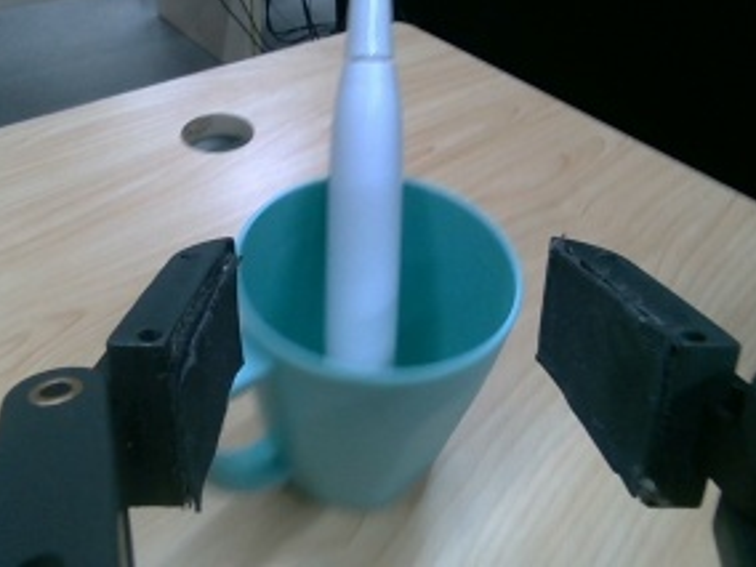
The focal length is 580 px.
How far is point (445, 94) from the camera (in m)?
0.451
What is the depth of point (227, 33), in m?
1.564
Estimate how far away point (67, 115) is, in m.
0.401
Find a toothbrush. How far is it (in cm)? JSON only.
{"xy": [366, 219], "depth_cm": 17.6}
